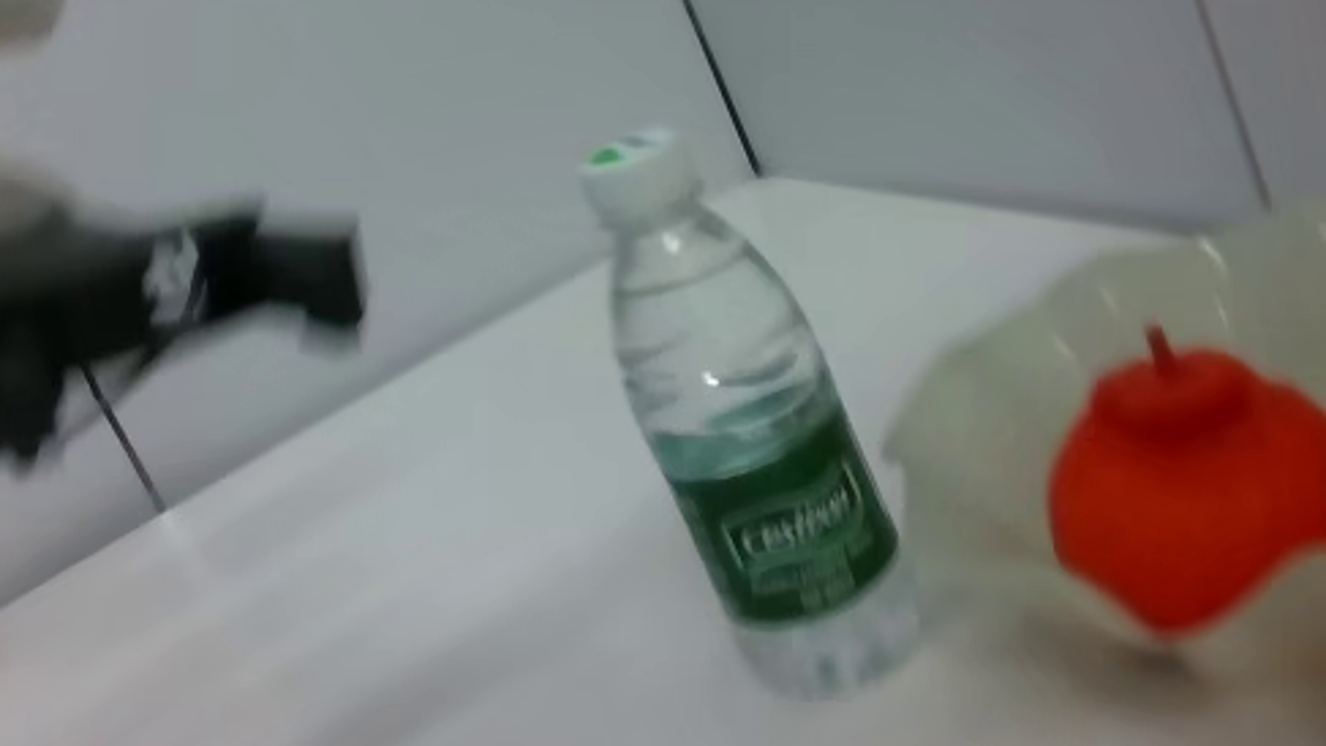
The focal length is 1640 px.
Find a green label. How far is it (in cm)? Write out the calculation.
Pixel: (793, 526)
Edge pixels: (705, 567), (874, 491)
Span in pixels = √((874 − 705)² + (567 − 491)²) = 185 px
Actual span ≈ 5.7 cm
Distance from the camera = focal length × actual span ÷ span in pixels = 1640 × 5.7 ÷ 185 = 50.5 cm
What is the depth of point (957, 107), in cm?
80.2
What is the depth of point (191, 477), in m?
0.913
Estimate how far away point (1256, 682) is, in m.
0.423
